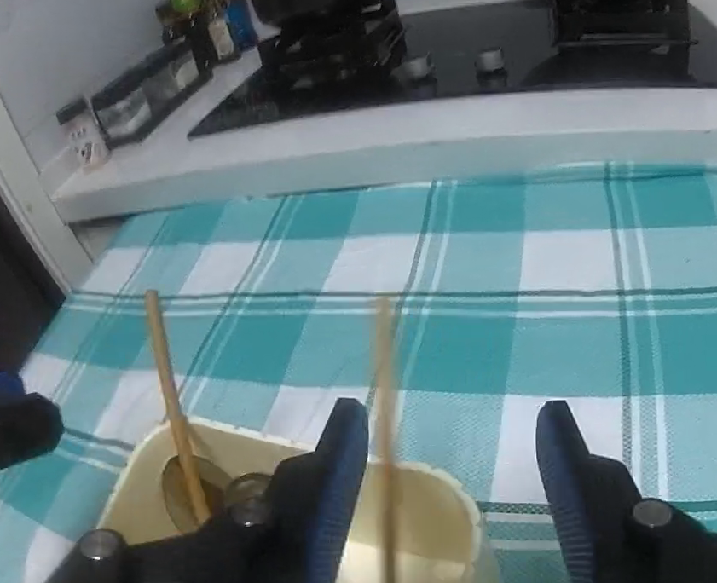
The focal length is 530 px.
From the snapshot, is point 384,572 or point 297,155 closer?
point 384,572

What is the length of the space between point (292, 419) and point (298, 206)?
0.272 meters

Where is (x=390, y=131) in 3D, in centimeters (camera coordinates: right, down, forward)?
(3.0, -16.6, 52.9)

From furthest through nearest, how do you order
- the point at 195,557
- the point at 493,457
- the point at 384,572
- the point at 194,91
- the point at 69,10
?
the point at 194,91 → the point at 69,10 → the point at 493,457 → the point at 384,572 → the point at 195,557

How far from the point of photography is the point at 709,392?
0.274 meters

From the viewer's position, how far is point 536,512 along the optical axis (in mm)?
265

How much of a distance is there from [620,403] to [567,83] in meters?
0.372

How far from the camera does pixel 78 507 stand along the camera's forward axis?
0.359 metres

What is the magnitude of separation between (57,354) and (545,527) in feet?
1.686

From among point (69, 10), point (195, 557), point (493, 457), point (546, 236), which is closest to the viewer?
point (195, 557)

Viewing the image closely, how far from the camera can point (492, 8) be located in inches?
31.44

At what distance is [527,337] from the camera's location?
0.355m

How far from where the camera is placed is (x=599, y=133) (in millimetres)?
429

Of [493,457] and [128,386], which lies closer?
[493,457]

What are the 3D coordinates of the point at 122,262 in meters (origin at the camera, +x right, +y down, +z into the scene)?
(-0.298, -0.034, 0.610)

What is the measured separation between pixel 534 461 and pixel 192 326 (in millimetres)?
329

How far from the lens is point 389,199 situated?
1.721ft

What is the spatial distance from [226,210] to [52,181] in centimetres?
36.3

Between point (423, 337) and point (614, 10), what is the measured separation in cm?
50.9

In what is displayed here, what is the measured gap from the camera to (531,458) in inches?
11.43

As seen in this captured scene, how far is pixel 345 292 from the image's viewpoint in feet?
1.463

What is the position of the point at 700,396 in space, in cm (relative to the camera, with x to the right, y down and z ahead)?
(21.2, 7.0, 27.5)

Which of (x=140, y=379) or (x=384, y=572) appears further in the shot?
(x=140, y=379)
